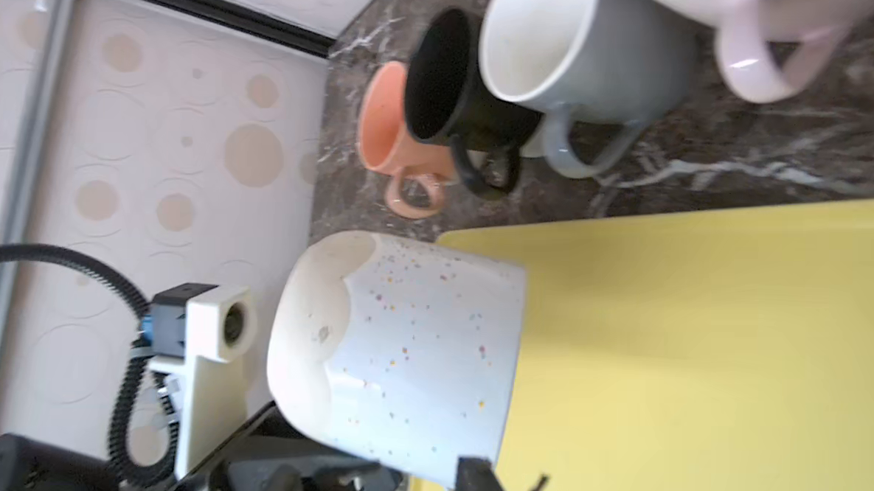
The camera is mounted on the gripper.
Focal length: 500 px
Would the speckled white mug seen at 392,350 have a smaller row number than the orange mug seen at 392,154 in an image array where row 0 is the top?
no

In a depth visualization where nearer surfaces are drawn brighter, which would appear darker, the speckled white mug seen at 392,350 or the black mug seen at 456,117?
the black mug

